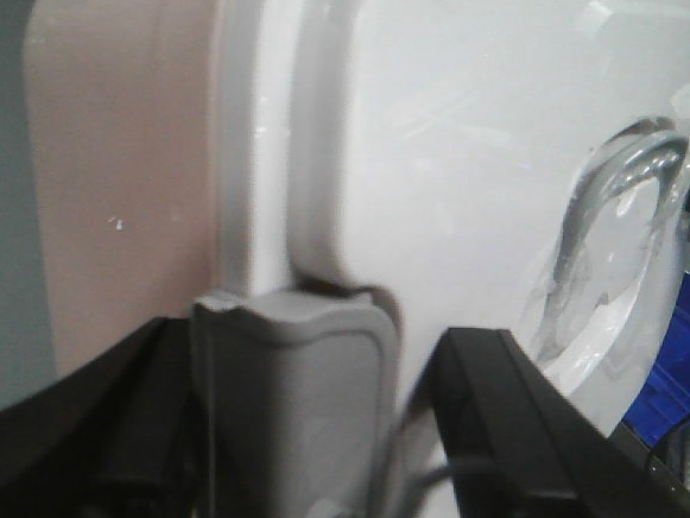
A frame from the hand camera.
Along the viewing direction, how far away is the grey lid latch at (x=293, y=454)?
About 9.2 centimetres
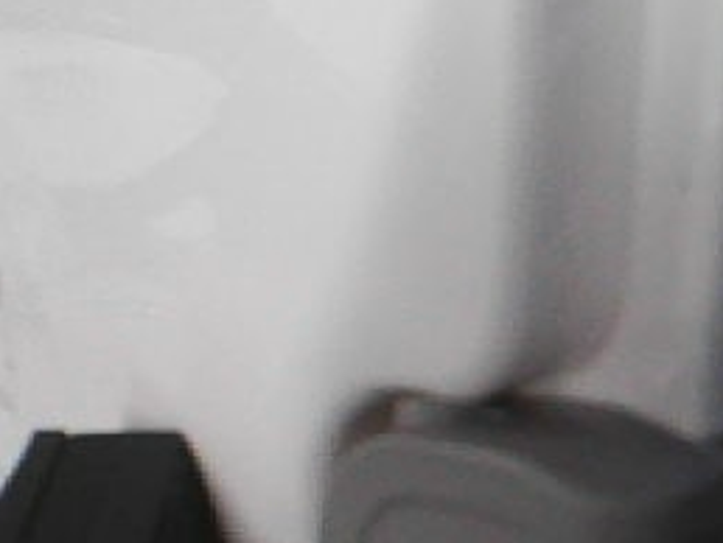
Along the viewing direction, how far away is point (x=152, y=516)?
About 9.8 centimetres
